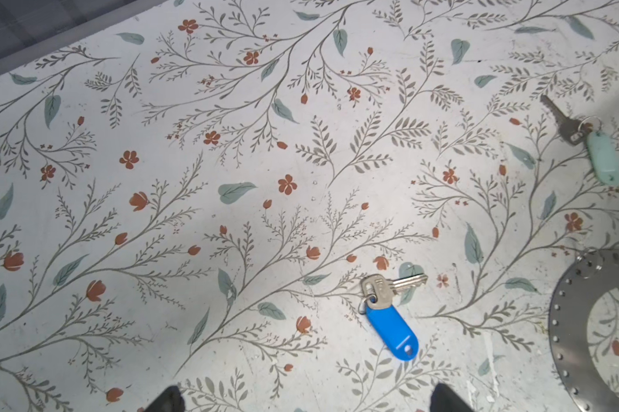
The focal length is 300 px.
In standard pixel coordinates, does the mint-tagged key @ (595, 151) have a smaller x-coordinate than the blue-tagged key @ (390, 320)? No.
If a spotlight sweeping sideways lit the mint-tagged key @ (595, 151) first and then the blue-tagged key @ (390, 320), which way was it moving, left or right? Left.
